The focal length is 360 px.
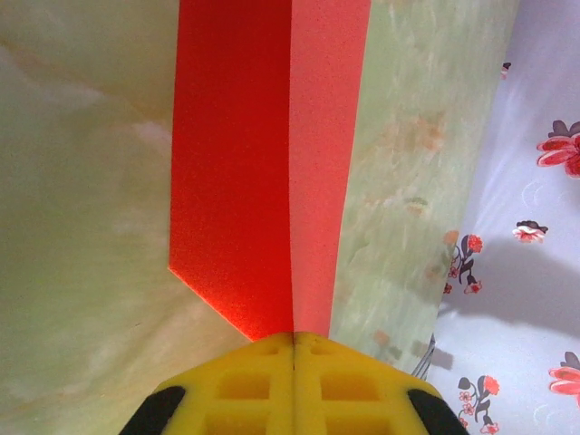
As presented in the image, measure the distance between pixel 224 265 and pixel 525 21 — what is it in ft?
2.260

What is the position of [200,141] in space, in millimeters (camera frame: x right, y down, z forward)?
(-22, -18, 86)

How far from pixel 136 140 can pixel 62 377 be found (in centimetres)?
5.6

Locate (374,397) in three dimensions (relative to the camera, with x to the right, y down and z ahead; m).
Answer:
(0.016, 0.033, 0.065)

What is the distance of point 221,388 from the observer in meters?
0.069

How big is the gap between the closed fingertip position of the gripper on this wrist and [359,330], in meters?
0.172

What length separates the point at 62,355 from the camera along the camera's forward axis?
7.7cm

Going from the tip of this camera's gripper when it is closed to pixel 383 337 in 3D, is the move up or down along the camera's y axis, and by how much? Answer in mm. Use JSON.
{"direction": "down", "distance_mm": 79}

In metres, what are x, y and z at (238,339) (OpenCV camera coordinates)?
(-0.019, 0.045, 0.131)

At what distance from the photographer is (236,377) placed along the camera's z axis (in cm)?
7.1

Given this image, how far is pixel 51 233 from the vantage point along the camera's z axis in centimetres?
7.0

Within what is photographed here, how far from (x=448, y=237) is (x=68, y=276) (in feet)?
1.610

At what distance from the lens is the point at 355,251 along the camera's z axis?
0.209 m

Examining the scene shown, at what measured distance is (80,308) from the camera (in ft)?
0.257

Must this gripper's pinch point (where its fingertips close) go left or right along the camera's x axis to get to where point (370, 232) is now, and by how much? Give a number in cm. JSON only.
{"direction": "right", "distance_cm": 4.9}

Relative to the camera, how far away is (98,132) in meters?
0.073

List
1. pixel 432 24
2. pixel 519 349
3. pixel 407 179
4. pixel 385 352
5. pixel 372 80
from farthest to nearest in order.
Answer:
pixel 519 349 > pixel 385 352 > pixel 407 179 > pixel 432 24 > pixel 372 80

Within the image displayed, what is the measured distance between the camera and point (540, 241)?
56.0 cm

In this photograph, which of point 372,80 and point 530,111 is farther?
point 530,111

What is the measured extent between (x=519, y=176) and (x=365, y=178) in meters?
0.505

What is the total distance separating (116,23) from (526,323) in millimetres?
692

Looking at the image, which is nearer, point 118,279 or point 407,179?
point 118,279

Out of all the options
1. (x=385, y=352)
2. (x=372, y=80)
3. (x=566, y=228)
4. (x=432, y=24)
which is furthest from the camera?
(x=566, y=228)

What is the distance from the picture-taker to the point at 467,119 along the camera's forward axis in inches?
15.72

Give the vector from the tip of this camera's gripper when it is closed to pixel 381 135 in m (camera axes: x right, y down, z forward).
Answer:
(0.051, -0.076, 0.105)

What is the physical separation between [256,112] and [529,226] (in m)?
0.625
